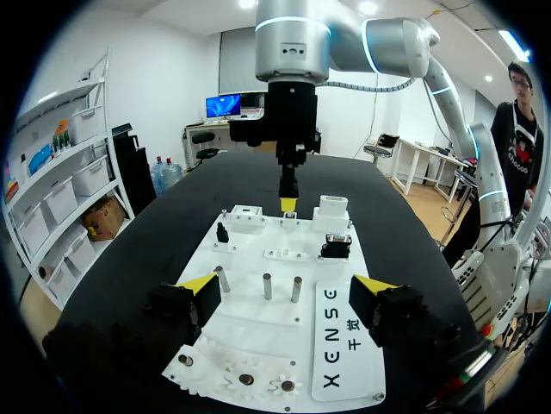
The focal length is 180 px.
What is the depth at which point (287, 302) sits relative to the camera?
184 mm

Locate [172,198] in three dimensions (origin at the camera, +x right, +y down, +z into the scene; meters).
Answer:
(-0.283, -0.031, 0.399)

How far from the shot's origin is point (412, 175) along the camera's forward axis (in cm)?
200.6

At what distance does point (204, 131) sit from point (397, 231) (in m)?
2.76

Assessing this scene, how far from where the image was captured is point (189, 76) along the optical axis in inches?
74.10

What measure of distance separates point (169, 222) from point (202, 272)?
0.567 feet

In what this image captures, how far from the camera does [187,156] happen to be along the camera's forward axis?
2378 mm

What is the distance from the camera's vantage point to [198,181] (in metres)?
0.49

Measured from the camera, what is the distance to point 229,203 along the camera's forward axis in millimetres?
388

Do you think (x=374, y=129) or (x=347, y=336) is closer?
(x=347, y=336)

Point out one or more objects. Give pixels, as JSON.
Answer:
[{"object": "plug", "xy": [290, 214]}]

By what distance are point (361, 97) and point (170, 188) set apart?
2.83 metres

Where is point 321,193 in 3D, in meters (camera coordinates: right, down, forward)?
(0.092, -0.042, 0.440)

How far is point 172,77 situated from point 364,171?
2.61 meters

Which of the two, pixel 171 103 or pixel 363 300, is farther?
pixel 171 103

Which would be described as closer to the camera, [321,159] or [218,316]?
[218,316]

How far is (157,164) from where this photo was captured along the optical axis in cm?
161.6

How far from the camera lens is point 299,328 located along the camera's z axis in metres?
0.16
